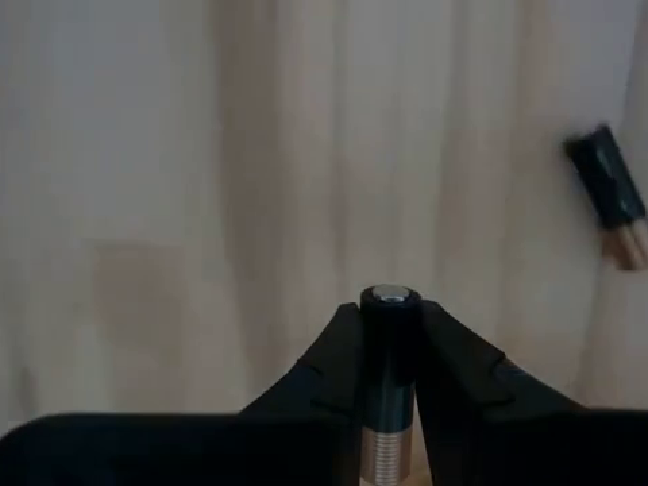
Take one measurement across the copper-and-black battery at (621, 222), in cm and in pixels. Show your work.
Actual size ≈ 4.8 cm
Edges: (584, 135), (641, 269)
Size in pixels = sqrt((641 - 584)^2 + (269 - 135)^2) = 146 px
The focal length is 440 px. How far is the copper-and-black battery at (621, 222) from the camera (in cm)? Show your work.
Distance = focal length * actual size / size in pixels = 440 * 4.8 / 146 = 14.5 cm
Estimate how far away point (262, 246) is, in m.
0.178
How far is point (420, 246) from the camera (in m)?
0.165
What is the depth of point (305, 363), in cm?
7.3
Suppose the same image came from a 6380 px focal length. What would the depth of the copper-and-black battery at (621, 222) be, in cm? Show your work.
Distance = focal length * actual size / size in pixels = 6380 * 4.8 / 146 = 209.8 cm
